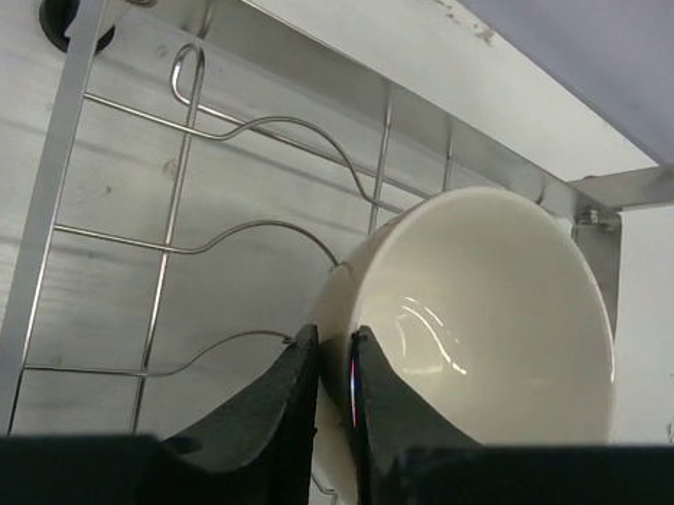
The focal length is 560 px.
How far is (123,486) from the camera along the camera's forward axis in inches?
1.39

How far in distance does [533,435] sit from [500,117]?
241mm

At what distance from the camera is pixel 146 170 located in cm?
22.0

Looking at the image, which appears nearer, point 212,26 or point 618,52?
point 212,26

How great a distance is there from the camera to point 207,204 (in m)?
0.235

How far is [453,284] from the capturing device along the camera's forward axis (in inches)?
7.61

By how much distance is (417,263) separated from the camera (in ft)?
0.616

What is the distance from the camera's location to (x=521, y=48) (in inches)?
15.75

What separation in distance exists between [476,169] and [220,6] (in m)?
0.150

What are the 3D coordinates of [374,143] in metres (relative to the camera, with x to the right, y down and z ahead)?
(0.020, -0.056, 0.294)

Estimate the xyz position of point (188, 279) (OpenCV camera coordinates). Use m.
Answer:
(-0.059, 0.011, 0.227)

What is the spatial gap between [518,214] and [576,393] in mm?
64

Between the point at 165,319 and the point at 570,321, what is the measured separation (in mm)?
149

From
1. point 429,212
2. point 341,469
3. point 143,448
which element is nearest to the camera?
point 143,448

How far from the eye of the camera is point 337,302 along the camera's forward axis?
14.5 centimetres

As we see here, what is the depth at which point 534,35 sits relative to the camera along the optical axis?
1.291 ft

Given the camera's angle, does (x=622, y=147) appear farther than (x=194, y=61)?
Yes
